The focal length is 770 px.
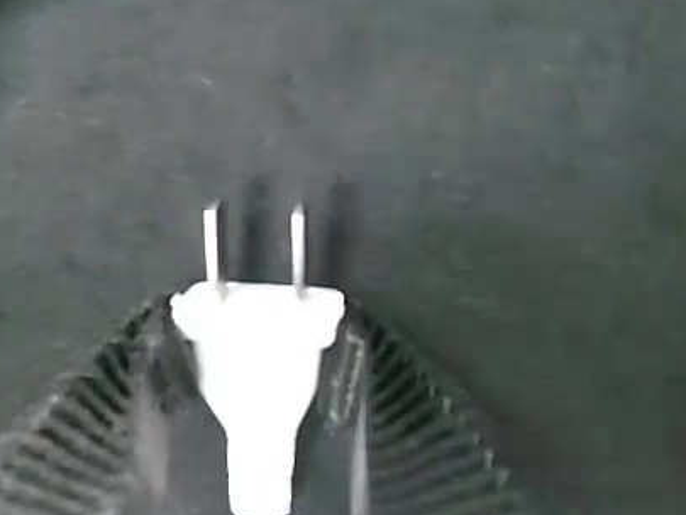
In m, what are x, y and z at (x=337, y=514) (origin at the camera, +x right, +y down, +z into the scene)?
(-0.001, 0.042, 0.129)

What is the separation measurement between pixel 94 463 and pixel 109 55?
58 millimetres

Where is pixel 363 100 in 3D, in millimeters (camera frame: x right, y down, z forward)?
(3, -23, 111)

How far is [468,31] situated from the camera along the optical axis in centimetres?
10.7

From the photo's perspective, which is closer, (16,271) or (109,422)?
(109,422)

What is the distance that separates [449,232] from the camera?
11.5cm

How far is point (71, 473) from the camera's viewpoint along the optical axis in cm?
9.0

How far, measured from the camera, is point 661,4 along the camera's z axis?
0.105 meters

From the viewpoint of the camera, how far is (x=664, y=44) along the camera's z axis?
10.6 cm

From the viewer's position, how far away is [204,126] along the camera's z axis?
0.114 m

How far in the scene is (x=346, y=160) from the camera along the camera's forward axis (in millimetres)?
113

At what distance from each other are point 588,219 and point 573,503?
46 millimetres

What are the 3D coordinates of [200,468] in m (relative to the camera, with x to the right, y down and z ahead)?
(-0.024, 0.035, 0.129)

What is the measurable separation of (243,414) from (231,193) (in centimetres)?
3.3

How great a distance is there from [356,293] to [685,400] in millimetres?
51

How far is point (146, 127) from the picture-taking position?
11.4cm

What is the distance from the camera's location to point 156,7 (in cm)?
10.9

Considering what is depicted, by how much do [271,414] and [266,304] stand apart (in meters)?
0.016

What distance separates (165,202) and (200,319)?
0.020 meters
